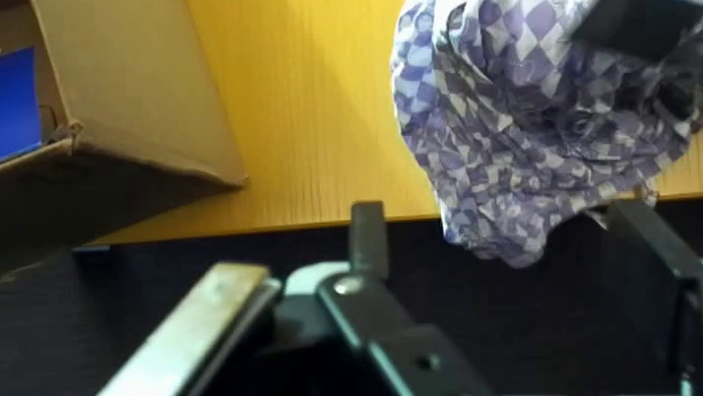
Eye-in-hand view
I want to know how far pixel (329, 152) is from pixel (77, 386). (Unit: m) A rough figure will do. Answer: 1.0 m
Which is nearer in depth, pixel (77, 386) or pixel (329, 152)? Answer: pixel (329, 152)
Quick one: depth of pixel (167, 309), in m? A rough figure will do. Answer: 1.3 m
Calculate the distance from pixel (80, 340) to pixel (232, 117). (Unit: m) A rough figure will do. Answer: 1.0 m
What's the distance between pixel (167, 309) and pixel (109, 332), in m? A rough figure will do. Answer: 0.1 m
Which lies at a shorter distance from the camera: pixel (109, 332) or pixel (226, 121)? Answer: pixel (226, 121)
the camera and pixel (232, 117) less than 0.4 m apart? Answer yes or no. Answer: no
